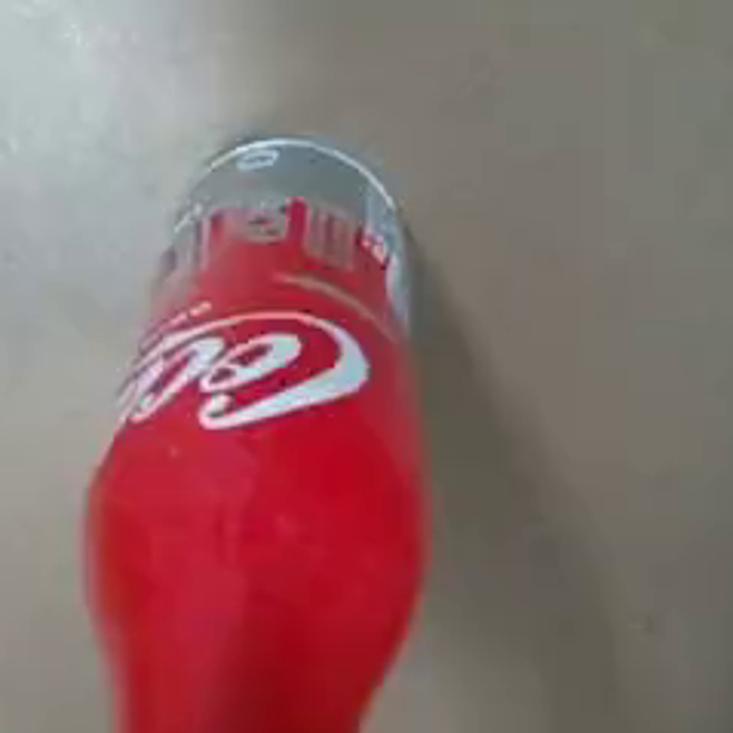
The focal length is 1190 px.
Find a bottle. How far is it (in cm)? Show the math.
Location: (256, 516)
Endpoints: (91, 604), (416, 611)
Apparent size = sqrt((416 - 91)**2 + (611 - 604)**2) = 325 px
Actual size ~ 4.5 cm
Depth = focal length * actual size / apparent size = 1190 * 4.5 / 325 = 16.5 cm
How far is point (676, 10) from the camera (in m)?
0.23
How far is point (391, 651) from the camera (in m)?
0.16
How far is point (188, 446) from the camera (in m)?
0.16
